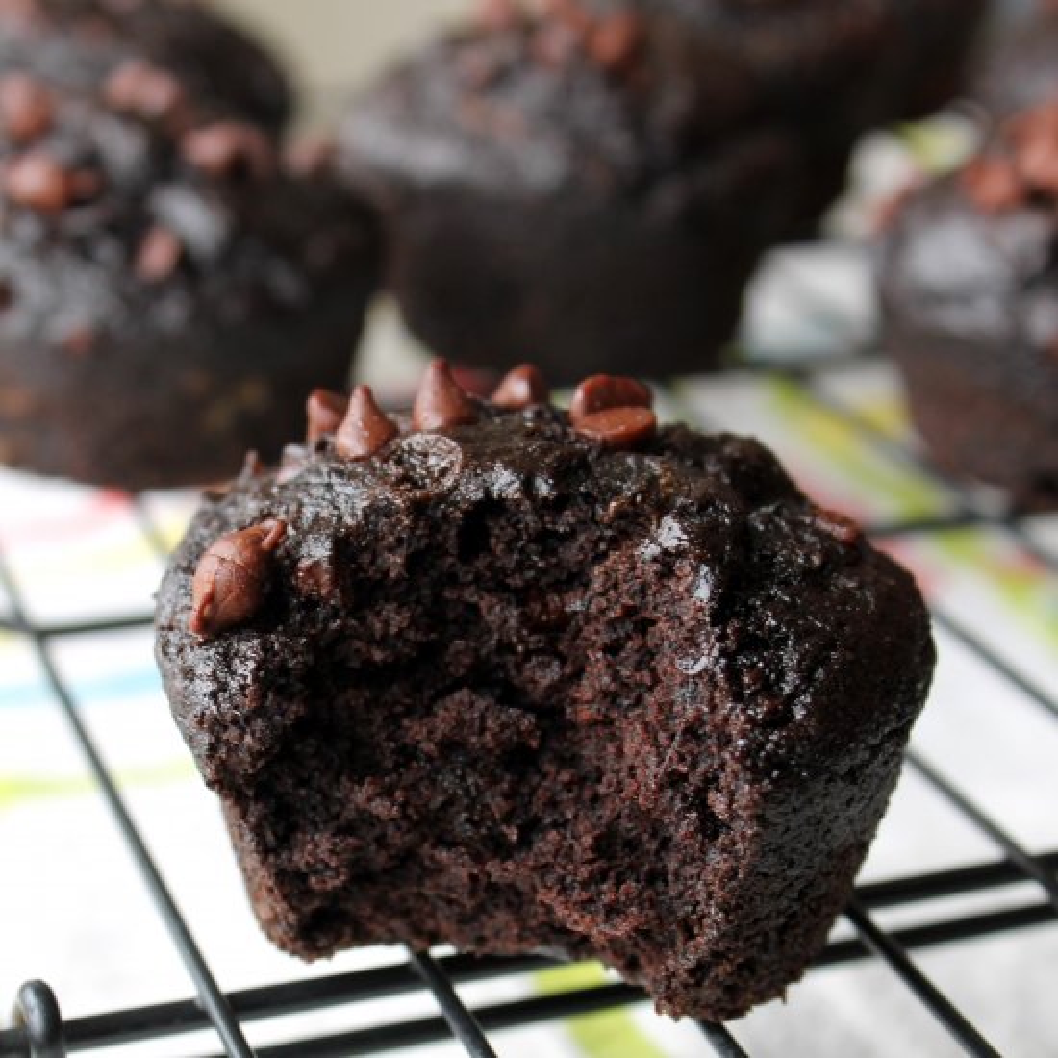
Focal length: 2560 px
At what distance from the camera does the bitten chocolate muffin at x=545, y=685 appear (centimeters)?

About 20.8 centimeters from the camera.

